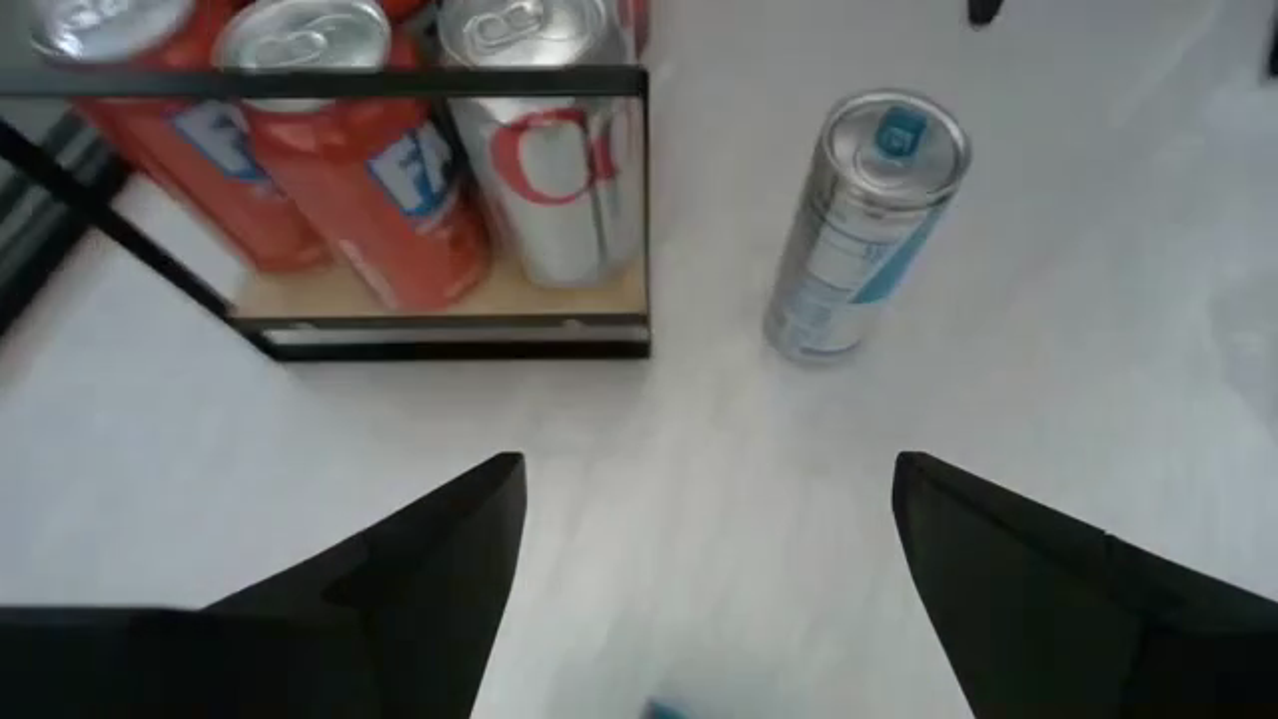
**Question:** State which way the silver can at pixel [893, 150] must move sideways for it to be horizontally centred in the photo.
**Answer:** left

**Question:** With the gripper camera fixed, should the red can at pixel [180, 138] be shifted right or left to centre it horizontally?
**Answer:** right

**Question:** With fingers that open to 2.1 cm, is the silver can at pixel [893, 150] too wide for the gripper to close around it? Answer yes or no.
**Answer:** yes

